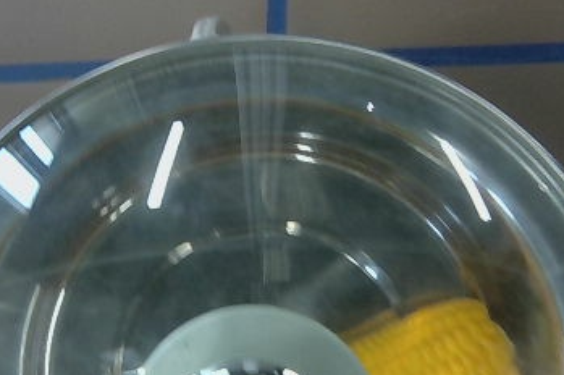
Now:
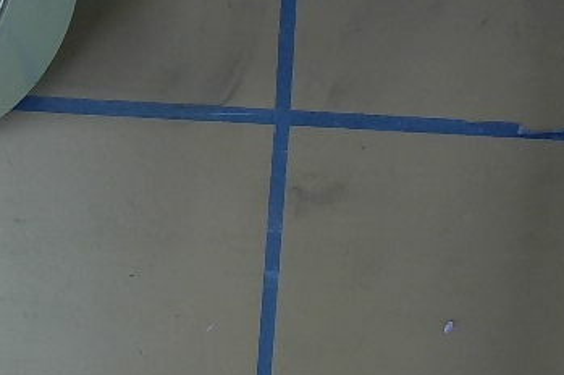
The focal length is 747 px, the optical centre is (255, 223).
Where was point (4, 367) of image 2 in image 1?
out of view
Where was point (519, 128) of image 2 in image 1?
out of view
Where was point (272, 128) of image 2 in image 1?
out of view
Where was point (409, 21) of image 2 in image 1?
out of view
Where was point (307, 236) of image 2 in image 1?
out of view
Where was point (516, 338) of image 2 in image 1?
out of view
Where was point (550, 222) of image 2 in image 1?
out of view
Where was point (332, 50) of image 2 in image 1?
out of view
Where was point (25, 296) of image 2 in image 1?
out of view
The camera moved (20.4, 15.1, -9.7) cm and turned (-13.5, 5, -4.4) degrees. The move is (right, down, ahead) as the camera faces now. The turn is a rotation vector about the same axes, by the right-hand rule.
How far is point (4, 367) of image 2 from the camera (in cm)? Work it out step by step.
Same point in image 1: out of view, so can't triangulate
Depth by eye ≈ 50.0 cm
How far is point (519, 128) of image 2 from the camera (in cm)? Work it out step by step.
Same point in image 1: out of view, so can't triangulate
Depth by eye ≈ 47.9 cm
